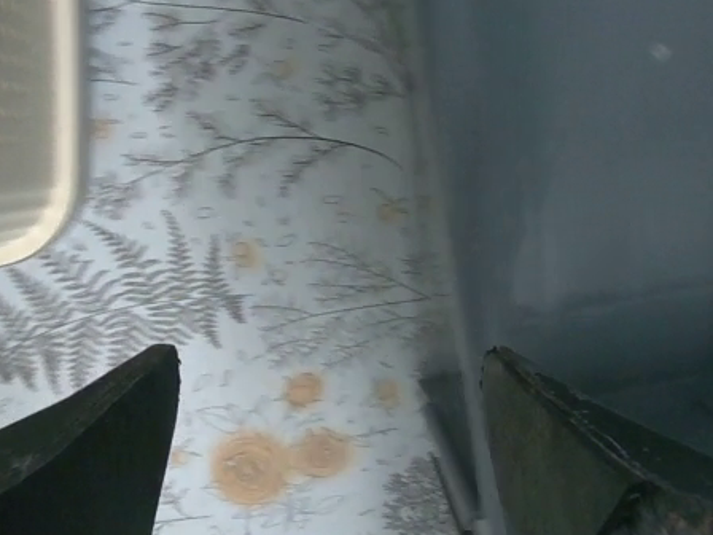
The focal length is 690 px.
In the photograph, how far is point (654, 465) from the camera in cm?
8.4

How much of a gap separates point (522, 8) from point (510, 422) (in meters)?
0.276

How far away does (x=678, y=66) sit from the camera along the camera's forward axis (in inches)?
14.03

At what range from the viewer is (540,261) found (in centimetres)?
37.1

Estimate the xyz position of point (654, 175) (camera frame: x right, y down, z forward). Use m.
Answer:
(0.156, -0.048, 0.366)

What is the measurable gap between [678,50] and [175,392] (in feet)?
1.049

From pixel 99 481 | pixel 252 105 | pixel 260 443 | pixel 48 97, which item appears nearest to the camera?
pixel 99 481

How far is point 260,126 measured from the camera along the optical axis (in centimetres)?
35.0

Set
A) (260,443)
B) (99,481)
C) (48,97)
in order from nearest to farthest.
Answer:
1. (99,481)
2. (48,97)
3. (260,443)

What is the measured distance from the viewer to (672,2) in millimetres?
350

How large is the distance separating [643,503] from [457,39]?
30.9 cm

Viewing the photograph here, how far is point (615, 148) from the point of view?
36.2 cm

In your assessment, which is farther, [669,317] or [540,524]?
[669,317]

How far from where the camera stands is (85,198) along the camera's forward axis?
35.2 cm

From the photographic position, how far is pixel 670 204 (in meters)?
0.369

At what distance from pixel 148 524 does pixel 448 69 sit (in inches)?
11.10

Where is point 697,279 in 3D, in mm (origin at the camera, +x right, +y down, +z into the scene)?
(184, 7, 378)

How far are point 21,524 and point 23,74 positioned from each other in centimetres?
25.8

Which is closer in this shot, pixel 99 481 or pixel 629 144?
pixel 99 481

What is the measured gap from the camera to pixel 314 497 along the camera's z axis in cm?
38.8

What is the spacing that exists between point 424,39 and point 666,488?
306 millimetres

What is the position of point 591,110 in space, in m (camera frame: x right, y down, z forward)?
(0.120, -0.080, 0.358)
